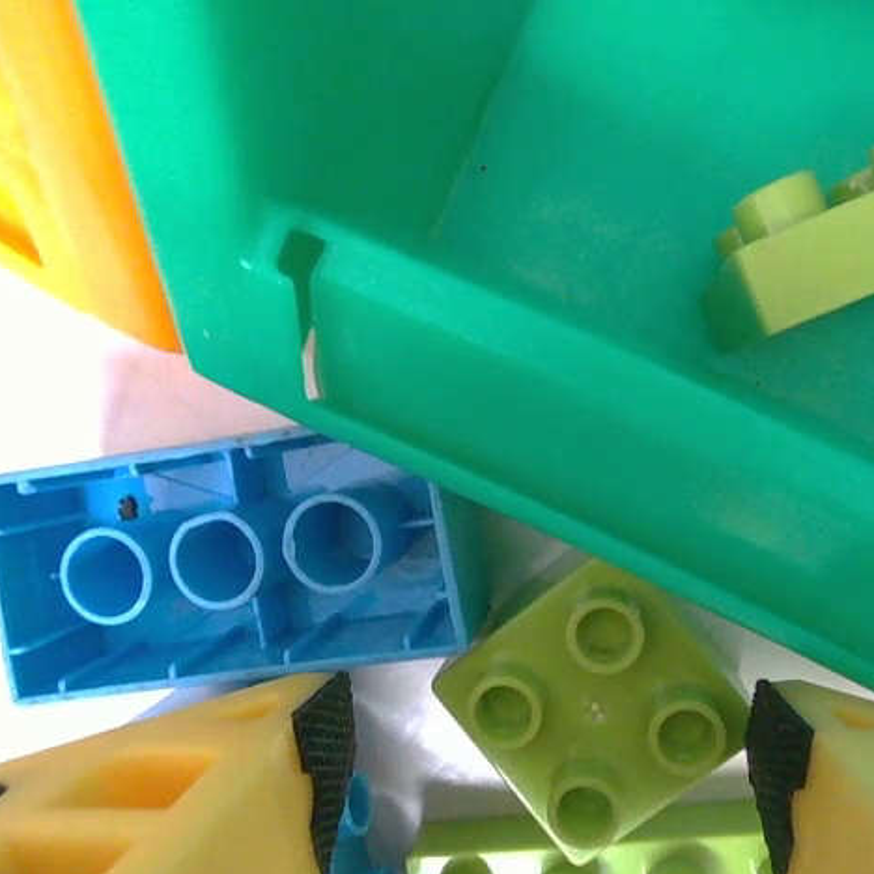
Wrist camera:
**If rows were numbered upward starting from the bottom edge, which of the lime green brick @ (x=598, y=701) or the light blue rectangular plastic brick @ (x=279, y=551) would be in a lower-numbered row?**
The lime green brick

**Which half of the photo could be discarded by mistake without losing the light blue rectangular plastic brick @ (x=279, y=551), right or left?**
Right

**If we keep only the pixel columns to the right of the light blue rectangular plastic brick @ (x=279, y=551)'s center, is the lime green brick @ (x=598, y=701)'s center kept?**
Yes

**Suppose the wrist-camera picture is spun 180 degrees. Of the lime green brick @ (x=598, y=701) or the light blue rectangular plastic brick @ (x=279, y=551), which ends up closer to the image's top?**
The lime green brick

